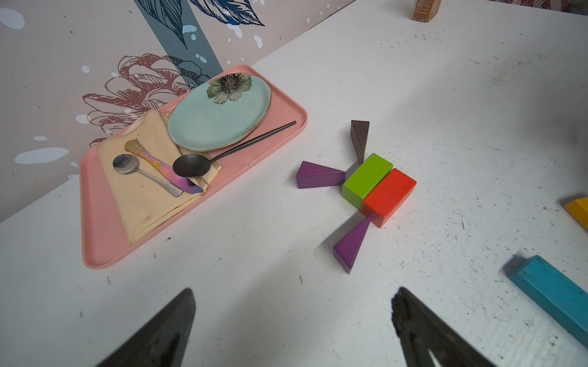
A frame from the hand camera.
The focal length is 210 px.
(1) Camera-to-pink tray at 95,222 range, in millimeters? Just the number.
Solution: 319
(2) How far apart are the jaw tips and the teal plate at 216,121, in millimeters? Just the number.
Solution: 361
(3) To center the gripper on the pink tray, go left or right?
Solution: left
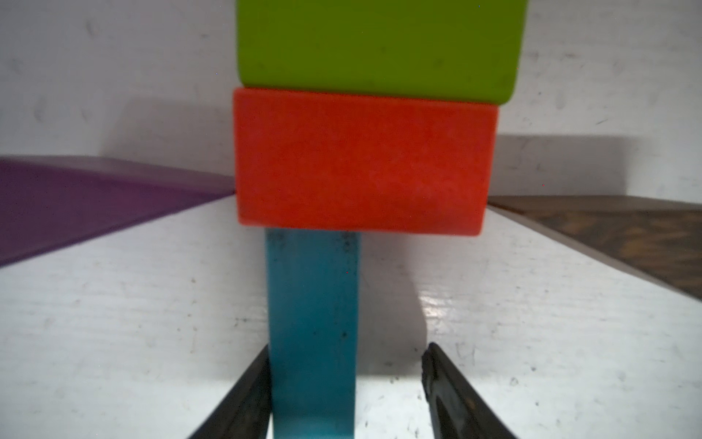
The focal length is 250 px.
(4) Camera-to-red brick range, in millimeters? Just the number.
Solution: 56
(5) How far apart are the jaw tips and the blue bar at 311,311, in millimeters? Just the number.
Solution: 31
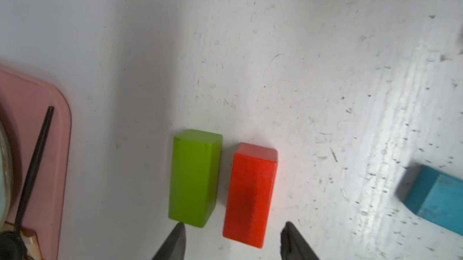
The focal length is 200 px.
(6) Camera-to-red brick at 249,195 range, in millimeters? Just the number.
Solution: 133
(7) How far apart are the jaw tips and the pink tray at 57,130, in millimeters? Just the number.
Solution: 212
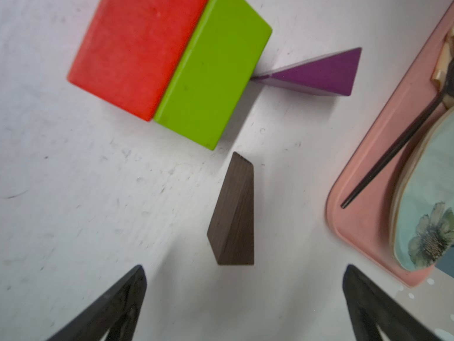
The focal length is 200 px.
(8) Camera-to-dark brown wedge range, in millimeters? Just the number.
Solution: 112
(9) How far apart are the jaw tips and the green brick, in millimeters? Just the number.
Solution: 88
